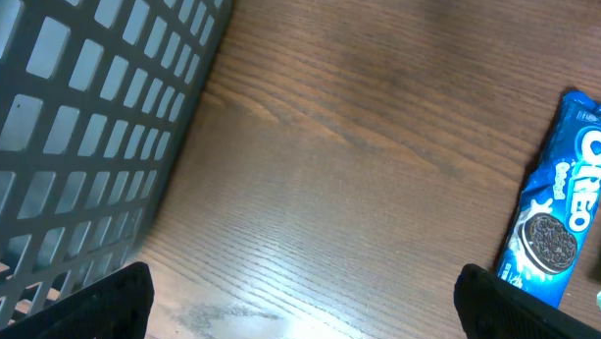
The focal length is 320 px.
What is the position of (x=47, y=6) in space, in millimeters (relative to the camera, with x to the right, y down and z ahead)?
(-110, -71, 137)

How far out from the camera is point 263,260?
1.046 ft

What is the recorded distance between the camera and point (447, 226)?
0.971 ft

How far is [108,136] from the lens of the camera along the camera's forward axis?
0.674 feet

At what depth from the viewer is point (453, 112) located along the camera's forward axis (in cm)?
29.9

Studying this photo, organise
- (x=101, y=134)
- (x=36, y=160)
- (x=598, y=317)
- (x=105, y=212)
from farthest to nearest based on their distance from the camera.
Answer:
(x=598, y=317)
(x=105, y=212)
(x=101, y=134)
(x=36, y=160)

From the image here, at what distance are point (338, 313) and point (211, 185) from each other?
18.0 centimetres

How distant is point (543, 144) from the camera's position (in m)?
0.286

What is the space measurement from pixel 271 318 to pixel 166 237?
137 millimetres

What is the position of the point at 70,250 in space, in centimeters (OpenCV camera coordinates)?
(-15.6, 5.4, 21.4)

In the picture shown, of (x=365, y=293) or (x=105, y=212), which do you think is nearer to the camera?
(x=105, y=212)

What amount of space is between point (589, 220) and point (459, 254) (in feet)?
0.335

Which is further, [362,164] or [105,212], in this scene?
[362,164]

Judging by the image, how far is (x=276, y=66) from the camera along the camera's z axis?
1.062 ft

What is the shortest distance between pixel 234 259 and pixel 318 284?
0.087 meters

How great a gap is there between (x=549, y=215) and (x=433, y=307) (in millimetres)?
126

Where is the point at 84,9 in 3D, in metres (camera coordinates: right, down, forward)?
(-0.106, -0.078, 0.154)

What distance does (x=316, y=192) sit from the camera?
1.030 ft

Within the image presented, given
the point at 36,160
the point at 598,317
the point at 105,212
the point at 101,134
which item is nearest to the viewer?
the point at 36,160

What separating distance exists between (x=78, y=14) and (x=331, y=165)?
22.3 cm

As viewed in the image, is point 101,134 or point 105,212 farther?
point 105,212

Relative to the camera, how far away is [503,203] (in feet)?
0.950

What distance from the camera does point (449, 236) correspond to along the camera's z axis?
295 millimetres
